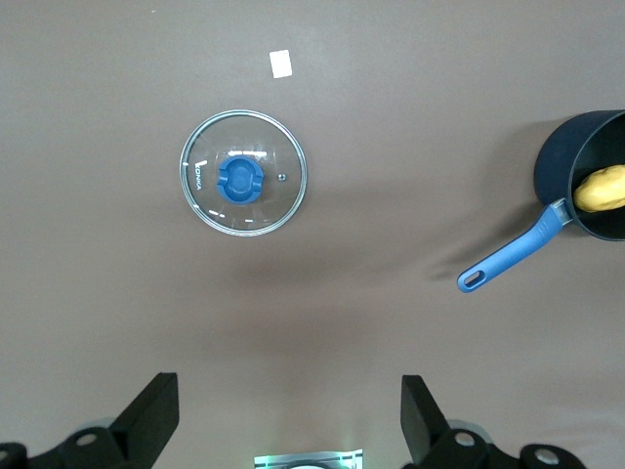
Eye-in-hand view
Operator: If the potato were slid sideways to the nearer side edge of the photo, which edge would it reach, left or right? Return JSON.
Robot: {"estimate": "right"}
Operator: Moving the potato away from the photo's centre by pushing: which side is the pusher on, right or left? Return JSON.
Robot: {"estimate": "left"}
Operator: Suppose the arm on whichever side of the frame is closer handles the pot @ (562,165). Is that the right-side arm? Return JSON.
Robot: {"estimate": "yes"}
